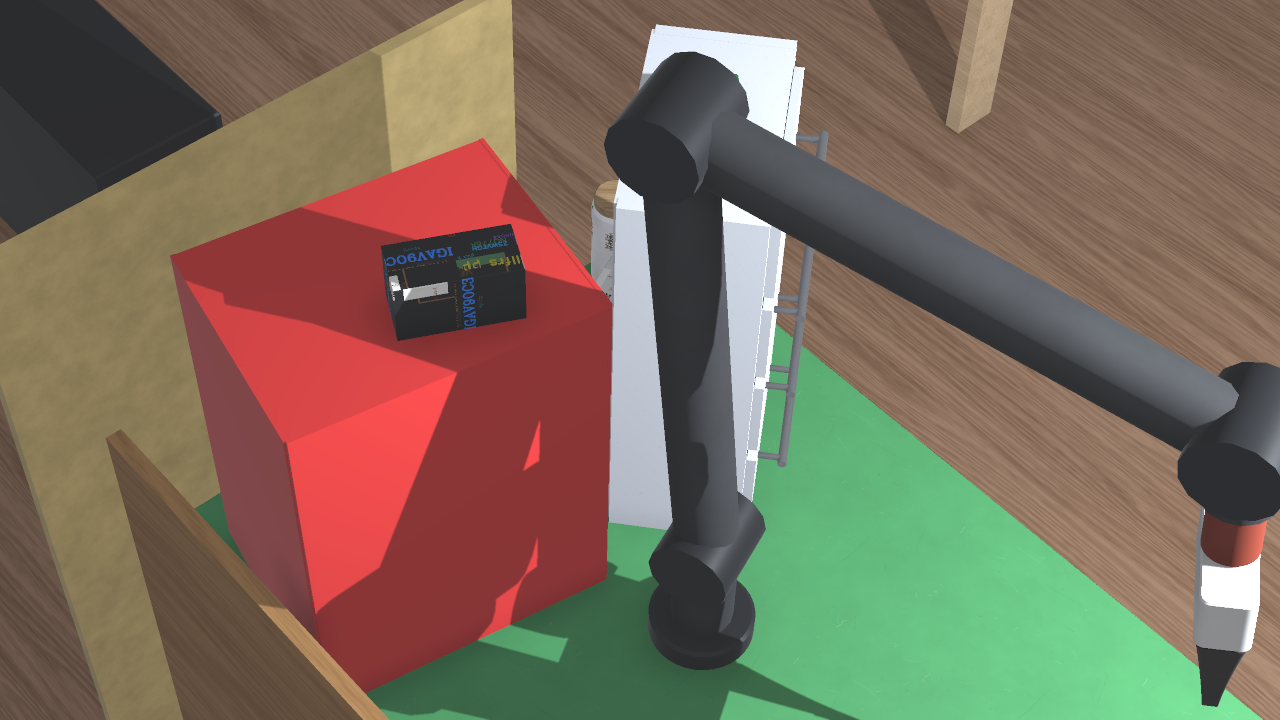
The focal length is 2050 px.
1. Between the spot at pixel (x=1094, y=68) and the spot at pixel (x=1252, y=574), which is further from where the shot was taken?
The spot at pixel (x=1094, y=68)
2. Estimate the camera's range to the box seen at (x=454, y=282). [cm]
199 cm
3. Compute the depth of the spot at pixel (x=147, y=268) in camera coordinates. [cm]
264 cm
